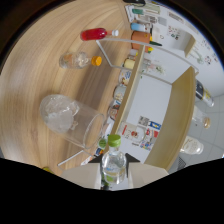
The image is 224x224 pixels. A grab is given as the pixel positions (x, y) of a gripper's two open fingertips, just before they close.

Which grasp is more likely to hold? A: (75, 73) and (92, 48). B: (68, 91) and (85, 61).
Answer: A

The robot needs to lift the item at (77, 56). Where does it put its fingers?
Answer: [[80, 69], [88, 51]]

